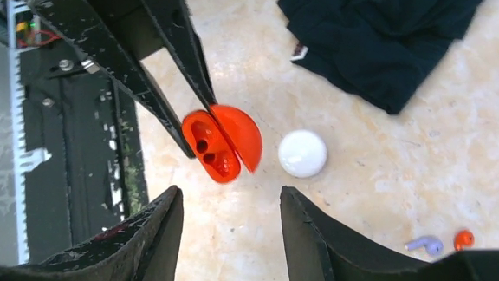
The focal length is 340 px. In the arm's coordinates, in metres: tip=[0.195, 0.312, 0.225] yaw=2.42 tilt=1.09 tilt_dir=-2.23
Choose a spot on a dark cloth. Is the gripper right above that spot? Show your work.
Dark cloth: pixel (378, 8)
Where the gripper would land: (259, 209)
Gap right in the image ≈ 0.117 m
Gap up in the image ≈ 0.185 m
Image right, in the arm's axes = (cos(yaw), sin(yaw)) = (cos(2.42), sin(2.42)) = (-0.751, 0.661)
Image up, in the arm's axes = (-sin(yaw), cos(yaw)) = (-0.661, -0.751)
Move = gap right × image right + gap up × image up = 0.117 × (-0.751, 0.661) + 0.185 × (-0.661, -0.751) = (-0.210, -0.062) m
Goal = tip + move = (0.195, 0.312) + (-0.210, -0.062) = (-0.015, 0.250) m
Distance to move = √((-0.210)² + (-0.062)²) = 0.219 m
Lined up (within 0.02 m)? 0.219 ≥ 0.02, so no
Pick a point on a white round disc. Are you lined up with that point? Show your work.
White round disc: pixel (303, 151)
Where the gripper would land: (259, 209)
Gap right in the image ≈ 0.045 m
Gap up in the image ≈ 0.056 m
Image right, in the arm's axes = (cos(yaw), sin(yaw)) = (cos(2.42), sin(2.42)) = (-0.751, 0.661)
Image up, in the arm's axes = (-sin(yaw), cos(yaw)) = (-0.661, -0.751)
Move = gap right × image right + gap up × image up = 0.045 × (-0.751, 0.661) + 0.056 × (-0.661, -0.751) = (-0.071, -0.012) m
Goal = tip + move = (0.195, 0.312) + (-0.071, -0.012) = (0.124, 0.300) m
Distance to move = √((-0.071)² + (-0.012)²) = 0.072 m
Lined up (within 0.02 m)? 0.072 ≥ 0.02, so no
